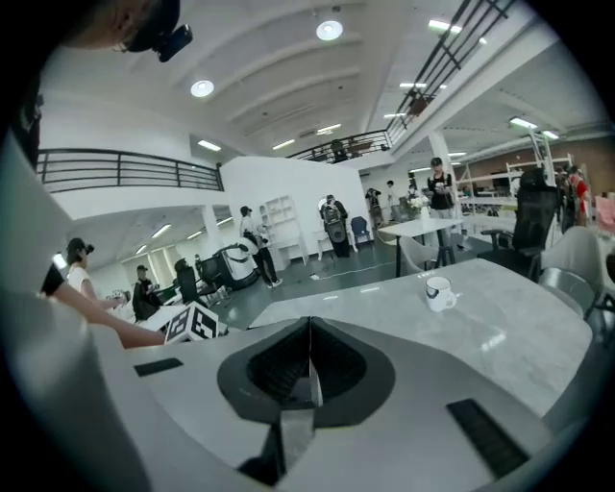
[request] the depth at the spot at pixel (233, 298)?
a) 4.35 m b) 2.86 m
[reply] b)
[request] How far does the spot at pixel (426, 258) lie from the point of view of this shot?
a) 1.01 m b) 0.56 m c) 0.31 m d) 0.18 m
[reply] a)
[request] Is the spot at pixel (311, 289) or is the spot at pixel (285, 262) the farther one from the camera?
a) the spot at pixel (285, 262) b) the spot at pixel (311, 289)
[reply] a)
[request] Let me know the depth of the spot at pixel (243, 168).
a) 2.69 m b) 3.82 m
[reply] b)
